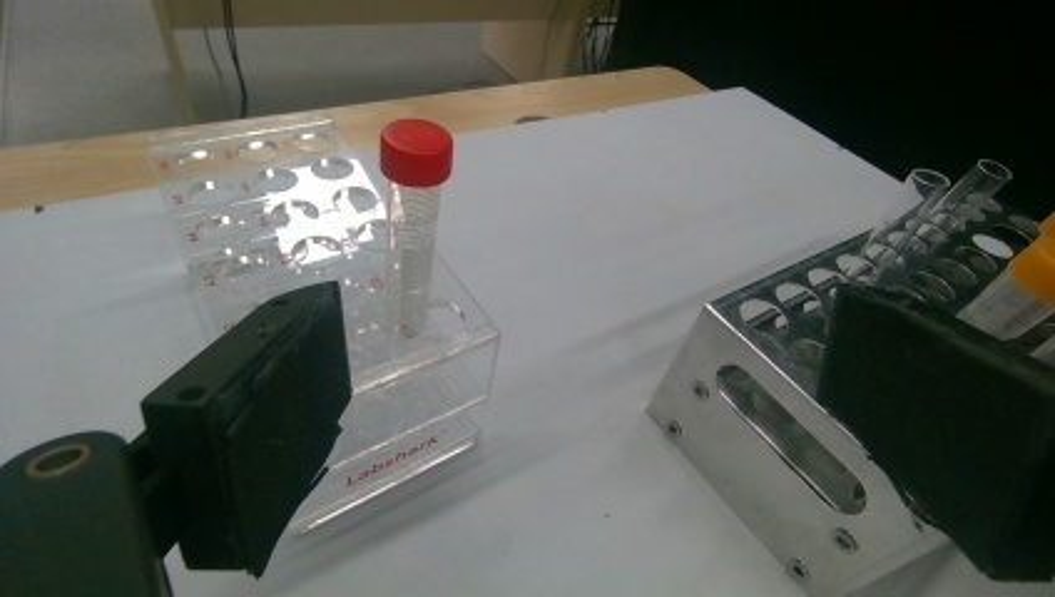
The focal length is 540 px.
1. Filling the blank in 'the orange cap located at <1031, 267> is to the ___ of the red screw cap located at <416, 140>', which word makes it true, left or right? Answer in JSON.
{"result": "right"}
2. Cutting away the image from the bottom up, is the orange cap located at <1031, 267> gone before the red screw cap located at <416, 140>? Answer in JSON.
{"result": "yes"}
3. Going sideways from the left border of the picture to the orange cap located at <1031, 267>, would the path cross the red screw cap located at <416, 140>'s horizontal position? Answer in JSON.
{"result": "yes"}
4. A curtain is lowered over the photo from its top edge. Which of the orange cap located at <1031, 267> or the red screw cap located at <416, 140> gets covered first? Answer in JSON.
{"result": "the red screw cap"}
